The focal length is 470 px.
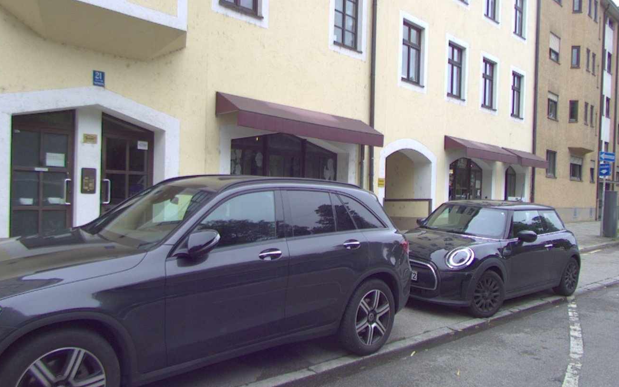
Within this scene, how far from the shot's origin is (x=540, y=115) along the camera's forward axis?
2268 cm

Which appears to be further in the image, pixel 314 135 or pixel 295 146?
pixel 295 146

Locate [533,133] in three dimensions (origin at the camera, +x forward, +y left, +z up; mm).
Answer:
(22207, -9994, 2575)

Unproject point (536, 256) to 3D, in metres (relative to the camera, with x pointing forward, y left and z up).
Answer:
(6.93, -3.16, -0.84)

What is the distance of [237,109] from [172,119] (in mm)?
1333

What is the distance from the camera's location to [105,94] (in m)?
7.99

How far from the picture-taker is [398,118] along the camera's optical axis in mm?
14550

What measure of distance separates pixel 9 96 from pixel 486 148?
1465cm

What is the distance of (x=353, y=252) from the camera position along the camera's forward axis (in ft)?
14.3

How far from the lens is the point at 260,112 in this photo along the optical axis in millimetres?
9571

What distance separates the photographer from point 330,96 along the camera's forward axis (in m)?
12.3

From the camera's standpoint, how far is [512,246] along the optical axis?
259 inches

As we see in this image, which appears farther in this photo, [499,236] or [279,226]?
[499,236]

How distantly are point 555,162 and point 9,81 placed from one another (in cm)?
2477

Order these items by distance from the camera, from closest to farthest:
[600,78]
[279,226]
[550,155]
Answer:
1. [279,226]
2. [550,155]
3. [600,78]

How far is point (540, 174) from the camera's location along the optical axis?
22.8 m

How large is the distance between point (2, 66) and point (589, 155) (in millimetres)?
29734

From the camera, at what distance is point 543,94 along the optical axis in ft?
75.3

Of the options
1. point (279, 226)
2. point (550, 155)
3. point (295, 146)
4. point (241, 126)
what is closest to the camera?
point (279, 226)

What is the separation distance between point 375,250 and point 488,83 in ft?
54.8

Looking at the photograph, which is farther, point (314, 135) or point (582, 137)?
point (582, 137)

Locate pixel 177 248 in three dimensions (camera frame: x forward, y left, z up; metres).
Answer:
(3.25, 0.93, -0.37)

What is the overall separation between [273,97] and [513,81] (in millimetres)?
13654
